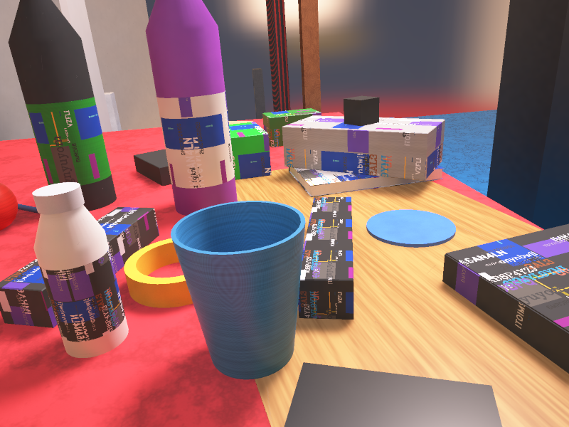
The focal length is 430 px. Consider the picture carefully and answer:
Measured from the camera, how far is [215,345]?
0.918 ft

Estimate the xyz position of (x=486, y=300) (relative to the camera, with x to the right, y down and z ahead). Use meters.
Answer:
(0.158, 0.068, 0.334)

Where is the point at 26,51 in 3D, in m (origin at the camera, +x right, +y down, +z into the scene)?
(-0.324, -0.203, 0.536)

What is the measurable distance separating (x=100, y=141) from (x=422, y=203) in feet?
1.517

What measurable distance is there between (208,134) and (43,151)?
244 millimetres

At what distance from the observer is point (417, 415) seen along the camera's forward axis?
0.215 meters

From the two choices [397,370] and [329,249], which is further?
[329,249]

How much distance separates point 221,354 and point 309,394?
0.074 m

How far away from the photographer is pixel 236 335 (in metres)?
0.267

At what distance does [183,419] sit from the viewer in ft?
0.853

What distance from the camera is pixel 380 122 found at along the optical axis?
66.7 centimetres

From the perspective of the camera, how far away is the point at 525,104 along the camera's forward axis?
57.22 inches

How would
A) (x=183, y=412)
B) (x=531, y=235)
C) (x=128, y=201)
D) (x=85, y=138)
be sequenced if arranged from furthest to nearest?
(x=128, y=201)
(x=85, y=138)
(x=531, y=235)
(x=183, y=412)

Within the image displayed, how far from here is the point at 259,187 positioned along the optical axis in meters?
0.672

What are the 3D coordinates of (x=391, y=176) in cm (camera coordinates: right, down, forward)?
(15.5, -5.4, 61.7)

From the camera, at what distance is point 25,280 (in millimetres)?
361

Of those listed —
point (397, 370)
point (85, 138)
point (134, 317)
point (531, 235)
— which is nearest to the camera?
point (397, 370)

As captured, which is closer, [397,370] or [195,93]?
[397,370]

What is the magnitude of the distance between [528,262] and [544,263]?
0.037ft

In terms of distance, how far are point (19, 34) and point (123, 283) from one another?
359 mm

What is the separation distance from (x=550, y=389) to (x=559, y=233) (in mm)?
184

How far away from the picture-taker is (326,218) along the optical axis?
1.449 feet
